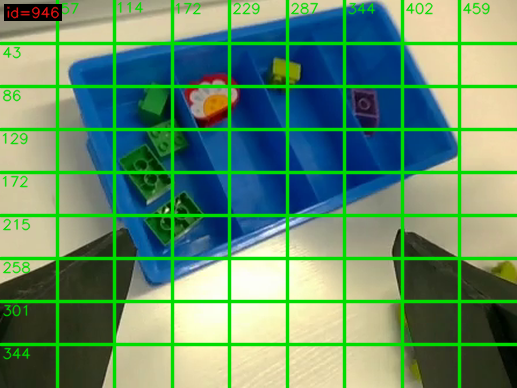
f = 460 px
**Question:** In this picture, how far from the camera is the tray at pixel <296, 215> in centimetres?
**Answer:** About 40.1 centimeters.

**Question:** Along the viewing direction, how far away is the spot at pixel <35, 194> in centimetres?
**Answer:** About 42.1 centimeters.

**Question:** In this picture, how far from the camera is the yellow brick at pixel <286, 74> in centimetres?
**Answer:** About 49.5 centimeters.

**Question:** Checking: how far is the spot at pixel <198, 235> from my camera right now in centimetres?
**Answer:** About 44.7 centimeters.

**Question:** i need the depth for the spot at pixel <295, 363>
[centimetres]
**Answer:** About 44.4 centimeters.

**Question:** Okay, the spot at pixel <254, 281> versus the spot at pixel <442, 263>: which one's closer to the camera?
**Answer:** The spot at pixel <442, 263>.

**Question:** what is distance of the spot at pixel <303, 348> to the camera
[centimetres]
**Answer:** About 45.1 centimeters.

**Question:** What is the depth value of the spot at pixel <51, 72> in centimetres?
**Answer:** About 45.7 centimeters.

